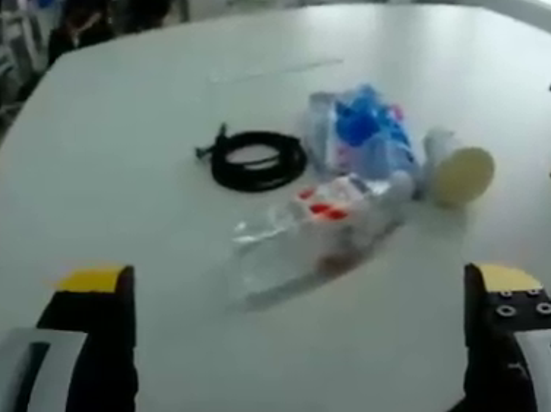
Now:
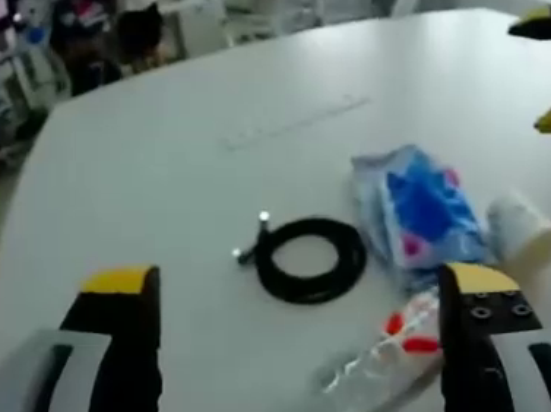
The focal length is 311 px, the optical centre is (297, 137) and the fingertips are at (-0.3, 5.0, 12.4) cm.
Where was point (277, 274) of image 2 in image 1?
[226, 166]
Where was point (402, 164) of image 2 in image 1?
[351, 97]
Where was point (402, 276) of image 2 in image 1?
[331, 176]
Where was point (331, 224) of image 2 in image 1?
[280, 137]
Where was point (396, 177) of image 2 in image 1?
[344, 106]
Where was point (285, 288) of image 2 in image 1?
[231, 179]
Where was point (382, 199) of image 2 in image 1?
[328, 122]
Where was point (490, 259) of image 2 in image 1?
[419, 176]
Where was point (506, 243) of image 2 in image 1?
[433, 162]
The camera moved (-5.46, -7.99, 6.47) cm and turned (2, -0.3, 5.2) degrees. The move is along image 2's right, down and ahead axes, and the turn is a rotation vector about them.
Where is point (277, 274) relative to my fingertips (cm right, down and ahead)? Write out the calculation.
Same point in image 1: (226, 166)
Lens distortion: too large to triangulate
Depth by eye ~ 27.6 cm
Right of the camera ~ -1.9 cm
Down from the camera ~ 13.1 cm
Offset = (right, down, depth) - fingertips = (-1.9, 13.1, 27.6) - (-0.3, 5.0, 12.4) = (-1.6, 8.1, 15.2) cm
Between the fingers? no
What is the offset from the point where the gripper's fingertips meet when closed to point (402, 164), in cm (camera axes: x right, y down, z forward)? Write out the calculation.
Same point in image 1: (351, 97)
Lens distortion: small
Corrected for the turn = (351, 97) rotated by (-2, 0.3, -5.2) degrees = (349, 103)
Shift in y = 103 - 164 = -61 px
Pixels from centre = 103 - 137 = -34 px
Depth = (focal length * move down - pixels from centre * move ahead) / shift = (311 * (-7.99) - (-34) * 6.47) / (-61) = (-2484.89 - (-219.98)) / (-61) = -2264.91 / (-61) = 37.1 cm
Right of the camera ~ 13.0 cm
Down from the camera ~ 3.3 cm
Offset = (right, down, depth) - fingertips = (13.0, 3.3, 37.1) - (-0.3, 5.0, 12.4) = (13.3, -1.7, 24.7) cm
Between the fingers? no
